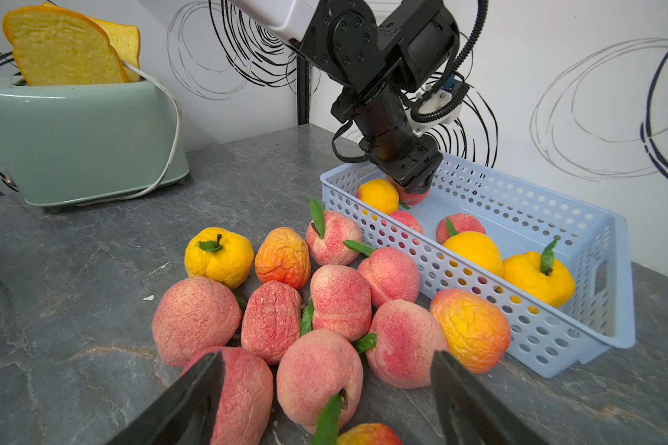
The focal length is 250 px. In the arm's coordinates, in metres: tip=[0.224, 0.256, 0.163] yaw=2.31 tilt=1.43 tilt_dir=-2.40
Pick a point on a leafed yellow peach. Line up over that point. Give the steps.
Leafed yellow peach: pixel (539, 276)
Going straight down, the gripper lands: below the image
Gap right in the image ≈ 0.233 m
Gap up in the image ≈ 0.145 m
Image right, in the arm's axes = (cos(yaw), sin(yaw)) = (cos(2.31), sin(2.31)) = (-0.674, 0.739)
Image up, in the arm's axes = (-sin(yaw), cos(yaw)) = (-0.739, -0.674)
Move = gap right × image right + gap up × image up = 0.233 × (-0.674, 0.739) + 0.145 × (-0.739, -0.674) = (-0.264, 0.074) m
New position = tip + move = (0.224, 0.256) + (-0.264, 0.074) = (-0.040, 0.330) m
Distance to move = √((-0.264)² + 0.074²) = 0.274 m
Lined up to begin with (within 0.02 m)? 0.274 ≥ 0.02, so no
